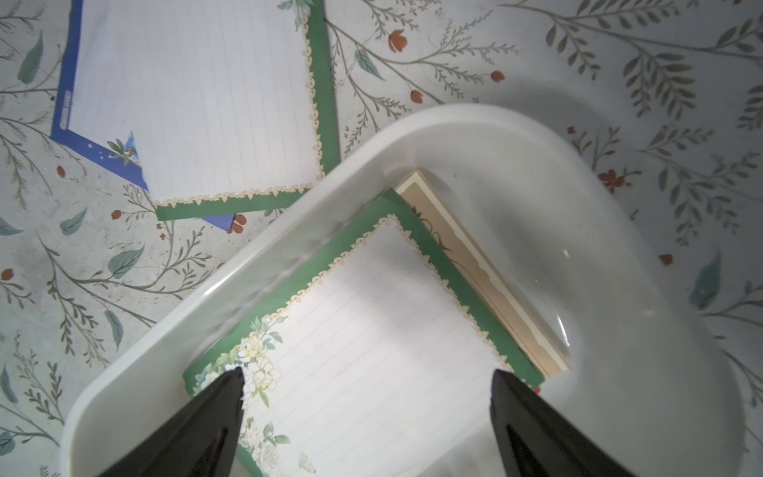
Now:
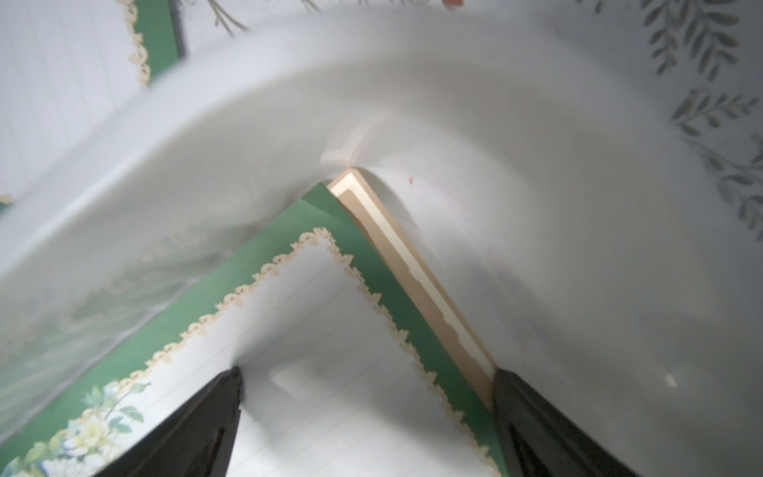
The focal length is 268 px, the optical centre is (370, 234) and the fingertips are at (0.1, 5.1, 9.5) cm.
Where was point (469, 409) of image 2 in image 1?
[492, 329]
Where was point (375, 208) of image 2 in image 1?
[432, 193]
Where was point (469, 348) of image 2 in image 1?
[497, 284]
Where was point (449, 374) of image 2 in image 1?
[477, 306]
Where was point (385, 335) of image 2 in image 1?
[433, 283]
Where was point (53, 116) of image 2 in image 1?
[263, 146]
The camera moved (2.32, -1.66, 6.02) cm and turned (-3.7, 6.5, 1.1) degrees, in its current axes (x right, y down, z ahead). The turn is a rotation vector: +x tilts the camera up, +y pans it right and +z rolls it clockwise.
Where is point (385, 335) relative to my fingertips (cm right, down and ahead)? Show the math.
Same point in image 1: (433, 283)
Lens distortion: small
With the camera's turn undone = (433, 283) rotated by (3.7, -6.5, -1.1) degrees = (402, 264)
Parallax in y = 264 - 335 = -71 px
Pixels from centre = 264 - 234 = 30 px
Depth = (focal length * move down - pixels from centre * move ahead) / parallax = (268 * (-1.66) - 30 * 6.02) / (-71) = (-444.88 - 180.6) / (-71) = -625.48 / (-71) = 8.8 cm
Right of the camera: about 0.5 cm
Down from the camera: about 3.1 cm
From the fingertips = (right, down, depth) - fingertips = (0.5, 3.1, 8.8) - (0.1, 5.1, 9.5) = (0.4, -2.0, -0.7) cm
Between the fingers? no
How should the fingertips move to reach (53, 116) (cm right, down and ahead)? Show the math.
Same point in image 1: (263, 146)
Lens distortion: small
With the camera's turn undone = (263, 146) rotated by (3.7, -6.5, -1.1) degrees = (221, 123)
Parallax in x = 221 - 53 = 168 px
Pixels from centre = 221 - 370 = -149 px
Depth = (focal length * move right - pixels from centre * move ahead) / parallax = (268 * 2.32 - (-149) * 6.02) / 168 = (621.76 - (-896.98)) / 168 = 1518.74 / 168 = 9.0 cm
Right of the camera: about -10.6 cm
Down from the camera: about -3.7 cm
From the fingertips = (right, down, depth) - fingertips = (-10.6, -3.7, 9.0) - (0.1, 5.1, 9.5) = (-10.7, -8.8, -0.5) cm
Between the fingers? no
